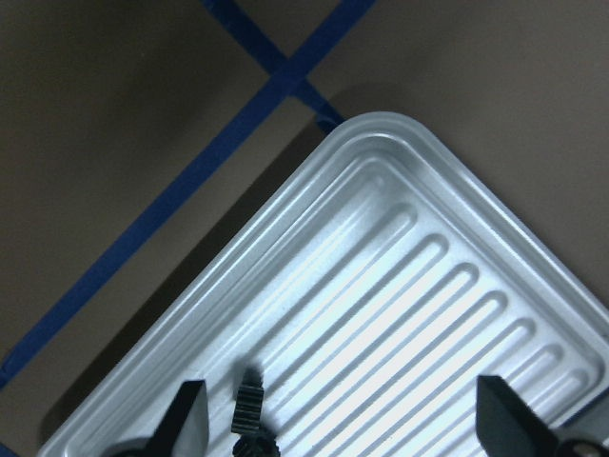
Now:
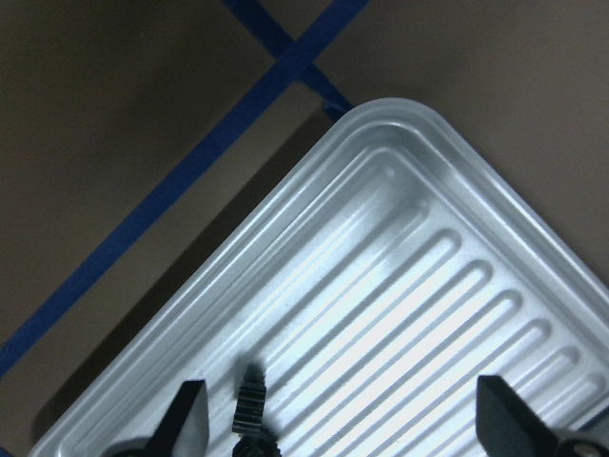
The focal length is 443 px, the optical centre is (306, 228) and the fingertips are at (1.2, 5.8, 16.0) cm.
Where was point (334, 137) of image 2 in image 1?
[327, 148]
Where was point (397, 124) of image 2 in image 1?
[386, 135]
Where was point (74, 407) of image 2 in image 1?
[80, 409]
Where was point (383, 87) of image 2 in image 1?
[372, 100]
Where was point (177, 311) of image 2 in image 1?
[178, 316]
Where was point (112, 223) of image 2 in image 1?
[116, 233]
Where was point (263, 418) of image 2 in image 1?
[262, 416]
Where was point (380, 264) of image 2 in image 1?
[371, 267]
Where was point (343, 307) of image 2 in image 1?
[338, 310]
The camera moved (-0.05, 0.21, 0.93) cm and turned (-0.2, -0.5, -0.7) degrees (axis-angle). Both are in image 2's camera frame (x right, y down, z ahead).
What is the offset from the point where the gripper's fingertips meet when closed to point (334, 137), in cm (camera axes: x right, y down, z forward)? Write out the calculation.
Same point in image 1: (327, 148)
Lens distortion: small, but the point shifts too little to triangulate reliably
Estimated depth ~ 16.7 cm
Right of the camera = (x - centre x) * depth / focal length = (334 - 306) * 16.7 / 443 = 1.1 cm
Down from the camera = (y - centre y) * depth / focal length = (137 - 228) * 16.7 / 443 = -3.4 cm
From the fingertips = (right, down, depth) - fingertips = (1.1, -3.4, 16.7) - (1.2, 5.8, 16.0) = (-0.1, -9.2, 0.7) cm
Between the fingers? no
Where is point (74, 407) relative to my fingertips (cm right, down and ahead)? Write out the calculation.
Same point in image 1: (80, 409)
Lens distortion: small
Without the rotation = (80, 409) rotated by (0.2, 0.5, 0.7) degrees = (83, 404)
Disparity in x = 83 - 74 = 9 px, too small to triangulate
Estimated depth ~ 19.8 cm
Right of the camera = (x - centre x) * depth / focal length = (74 - 306) * 19.8 / 443 = -10.4 cm
Down from the camera = (y - centre y) * depth / focal length = (407 - 228) * 19.8 / 443 = 8.0 cm
From the fingertips = (right, down, depth) - fingertips = (-10.4, 8.0, 19.8) - (1.2, 5.8, 16.0) = (-11.6, 2.2, 3.8) cm
Between the fingers? no
